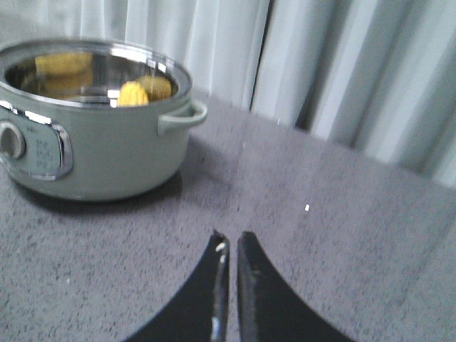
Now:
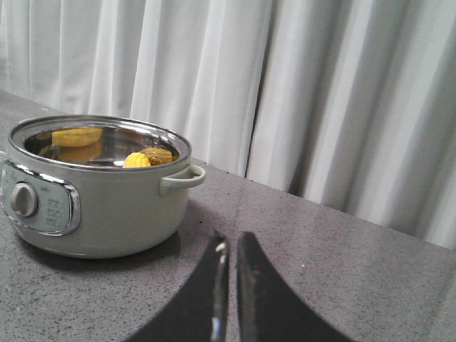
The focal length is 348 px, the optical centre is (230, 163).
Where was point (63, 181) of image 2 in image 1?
[50, 121]
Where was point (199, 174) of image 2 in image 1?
[201, 111]
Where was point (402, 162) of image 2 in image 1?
[421, 98]
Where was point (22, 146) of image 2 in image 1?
[3, 78]
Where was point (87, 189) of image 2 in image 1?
[78, 130]
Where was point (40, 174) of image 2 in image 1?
[25, 113]
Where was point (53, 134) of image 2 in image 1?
[38, 62]
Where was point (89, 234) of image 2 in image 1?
[84, 177]
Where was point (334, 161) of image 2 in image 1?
[347, 94]
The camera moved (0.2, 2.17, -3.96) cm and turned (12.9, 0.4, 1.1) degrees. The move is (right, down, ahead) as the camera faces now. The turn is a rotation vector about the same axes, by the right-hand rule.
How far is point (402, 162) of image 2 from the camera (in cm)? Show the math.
Same point in image 1: (421, 98)
Lens distortion: small
Corrected for the turn = (421, 98) rotated by (-12.9, -0.4, -1.1) degrees = (414, 174)
Parallax in x = 414 - 402 = 12 px
Pixels from centre = 414 - 230 = 184 px
Depth = (focal length · move right - pixels from centre · move ahead) / parallax = (348 · 0.2 - 184 · (-3.96)) / 12 = (69.6 - (-728.64)) / 12 = 798.24 / 12 = 66.5 cm
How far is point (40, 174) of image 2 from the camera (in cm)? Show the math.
Same point in image 1: (25, 113)
Lens distortion: small
Corrected for the turn = (25, 113) rotated by (-12.9, -0.4, -1.1) degrees = (23, 196)
Parallax in y = 196 - 174 = 22 px
Pixels from centre = 196 - 163 = 33 px
Depth = (focal length · move down - pixels from centre · move ahead) / parallax = (348 · 2.17 - 33 · (-3.96)) / 22 = (755.16 - (-130.68)) / 22 = 885.84 / 22 = 40.3 cm
